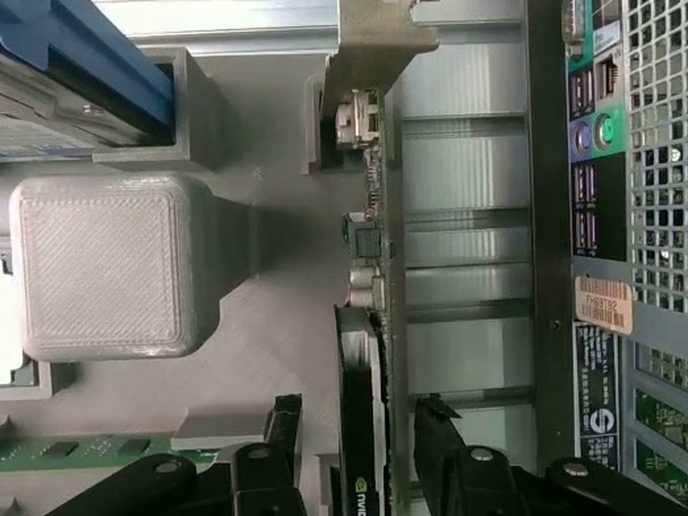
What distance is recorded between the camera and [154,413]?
0.719 feet

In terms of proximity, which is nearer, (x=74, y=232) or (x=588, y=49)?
(x=74, y=232)

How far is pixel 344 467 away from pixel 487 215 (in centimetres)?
12.7

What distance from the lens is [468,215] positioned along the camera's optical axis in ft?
0.741

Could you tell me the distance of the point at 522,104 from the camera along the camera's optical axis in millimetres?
221

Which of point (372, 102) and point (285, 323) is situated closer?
point (372, 102)

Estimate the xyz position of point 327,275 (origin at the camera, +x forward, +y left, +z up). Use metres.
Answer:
(0.221, 0.007, -0.007)

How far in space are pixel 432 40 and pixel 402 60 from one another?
0.036 feet

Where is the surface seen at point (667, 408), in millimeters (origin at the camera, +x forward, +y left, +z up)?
(215, -134, -62)

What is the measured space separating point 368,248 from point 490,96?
0.117 meters

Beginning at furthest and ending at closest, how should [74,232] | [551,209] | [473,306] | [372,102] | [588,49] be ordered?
1. [473,306]
2. [551,209]
3. [588,49]
4. [372,102]
5. [74,232]

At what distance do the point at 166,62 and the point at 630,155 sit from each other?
0.157 meters

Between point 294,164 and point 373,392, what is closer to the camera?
point 373,392

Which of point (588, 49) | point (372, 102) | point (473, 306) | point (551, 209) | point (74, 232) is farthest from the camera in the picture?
point (473, 306)

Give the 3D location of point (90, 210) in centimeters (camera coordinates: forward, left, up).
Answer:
(7.6, 3.8, 0.7)

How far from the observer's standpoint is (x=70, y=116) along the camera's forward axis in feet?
0.437

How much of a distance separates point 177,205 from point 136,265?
11 mm

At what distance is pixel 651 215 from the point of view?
16.0cm

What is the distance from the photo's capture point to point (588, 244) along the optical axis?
0.646 feet

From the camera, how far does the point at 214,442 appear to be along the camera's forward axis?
199 mm

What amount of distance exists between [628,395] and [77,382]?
0.750 feet

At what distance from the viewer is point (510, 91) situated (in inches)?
8.75

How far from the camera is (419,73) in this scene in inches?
8.68
